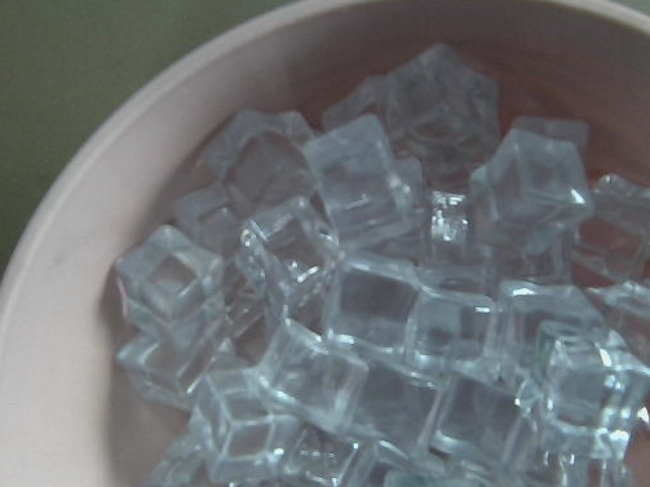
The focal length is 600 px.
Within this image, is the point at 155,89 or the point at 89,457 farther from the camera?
the point at 89,457

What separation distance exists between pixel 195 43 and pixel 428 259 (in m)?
0.12

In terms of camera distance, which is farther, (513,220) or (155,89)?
(513,220)

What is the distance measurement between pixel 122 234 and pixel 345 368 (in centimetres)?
6.7

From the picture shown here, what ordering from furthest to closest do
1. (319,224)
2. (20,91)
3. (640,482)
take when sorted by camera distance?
(20,91)
(640,482)
(319,224)

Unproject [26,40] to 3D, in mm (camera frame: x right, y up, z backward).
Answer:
(-106, 72, -217)

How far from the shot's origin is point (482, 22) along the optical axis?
0.13 m

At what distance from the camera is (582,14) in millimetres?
119

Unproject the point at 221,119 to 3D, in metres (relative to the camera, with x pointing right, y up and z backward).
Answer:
(-0.026, 0.031, -0.151)

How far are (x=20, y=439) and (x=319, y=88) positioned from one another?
0.11 metres

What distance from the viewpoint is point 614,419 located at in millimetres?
137

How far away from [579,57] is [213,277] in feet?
0.35

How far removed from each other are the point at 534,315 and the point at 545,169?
0.04 m

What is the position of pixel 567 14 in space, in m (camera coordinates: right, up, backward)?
(0.050, 0.048, -0.121)

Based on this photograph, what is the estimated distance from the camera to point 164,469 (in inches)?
7.15

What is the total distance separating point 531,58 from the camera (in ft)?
0.46

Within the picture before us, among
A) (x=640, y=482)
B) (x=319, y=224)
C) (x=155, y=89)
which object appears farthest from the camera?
(x=640, y=482)

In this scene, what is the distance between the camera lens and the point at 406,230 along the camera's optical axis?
0.15 m

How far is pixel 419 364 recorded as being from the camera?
159 millimetres

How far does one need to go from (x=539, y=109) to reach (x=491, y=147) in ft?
0.07

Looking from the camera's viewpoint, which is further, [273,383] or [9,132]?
[9,132]

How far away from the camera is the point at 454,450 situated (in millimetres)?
162

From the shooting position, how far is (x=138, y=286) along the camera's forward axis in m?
0.16
